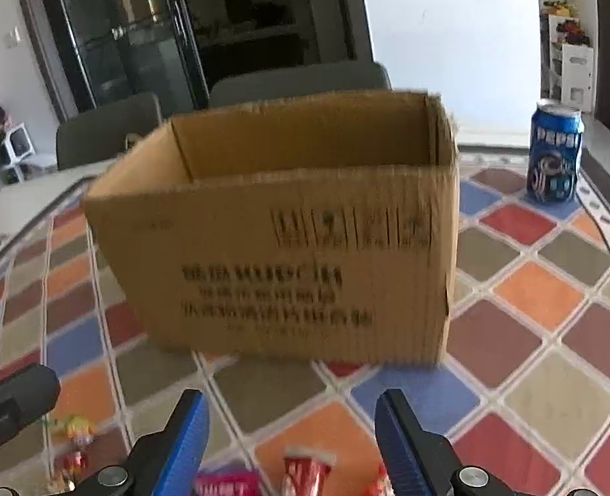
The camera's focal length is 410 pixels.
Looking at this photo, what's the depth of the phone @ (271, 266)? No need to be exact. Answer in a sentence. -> I can't spot any phone.
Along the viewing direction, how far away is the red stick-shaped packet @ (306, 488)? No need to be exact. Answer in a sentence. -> Its depth is about 19 cm.
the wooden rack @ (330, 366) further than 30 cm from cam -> I don't see a wooden rack.
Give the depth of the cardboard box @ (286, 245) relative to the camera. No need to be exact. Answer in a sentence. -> The depth is 22 cm.
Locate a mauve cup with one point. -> I don't see any mauve cup in this image.
